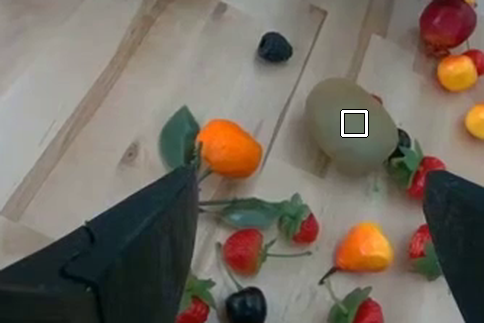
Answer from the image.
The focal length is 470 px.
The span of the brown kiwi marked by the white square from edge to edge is 7 centimeters.
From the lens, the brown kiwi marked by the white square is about 32 centimeters away.
